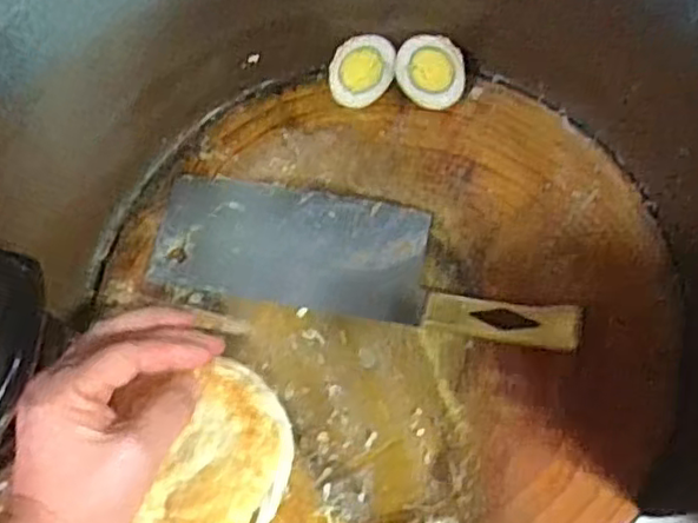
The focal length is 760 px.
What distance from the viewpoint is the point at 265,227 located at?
19.49 inches

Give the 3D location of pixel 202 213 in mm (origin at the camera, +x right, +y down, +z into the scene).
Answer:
(-97, -32, 504)

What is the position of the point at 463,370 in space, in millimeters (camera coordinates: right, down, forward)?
(71, 67, 469)

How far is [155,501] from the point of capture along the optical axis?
0.414m

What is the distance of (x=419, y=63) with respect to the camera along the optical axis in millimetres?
510

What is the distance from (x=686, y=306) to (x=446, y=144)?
0.184 metres

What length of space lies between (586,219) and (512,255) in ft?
0.178

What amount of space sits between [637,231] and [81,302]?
1.189ft

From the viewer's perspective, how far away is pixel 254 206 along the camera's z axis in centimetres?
50.1

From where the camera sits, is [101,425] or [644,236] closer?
[101,425]

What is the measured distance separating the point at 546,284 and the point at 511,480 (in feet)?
0.407

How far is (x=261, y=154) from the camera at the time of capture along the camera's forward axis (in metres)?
0.524

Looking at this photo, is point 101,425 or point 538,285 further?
point 538,285

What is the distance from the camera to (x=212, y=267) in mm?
490

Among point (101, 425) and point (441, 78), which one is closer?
point (101, 425)

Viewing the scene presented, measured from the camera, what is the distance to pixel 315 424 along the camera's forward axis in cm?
48.0

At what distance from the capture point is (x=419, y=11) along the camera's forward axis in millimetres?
508

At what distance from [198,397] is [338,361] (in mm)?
105

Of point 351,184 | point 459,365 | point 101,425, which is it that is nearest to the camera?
point 101,425

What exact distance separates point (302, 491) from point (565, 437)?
159 mm

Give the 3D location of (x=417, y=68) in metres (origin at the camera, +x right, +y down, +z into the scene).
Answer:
(0.046, -0.129, 0.510)

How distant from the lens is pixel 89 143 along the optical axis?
0.452 m

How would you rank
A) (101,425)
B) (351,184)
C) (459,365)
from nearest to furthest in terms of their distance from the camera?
(101,425) → (459,365) → (351,184)
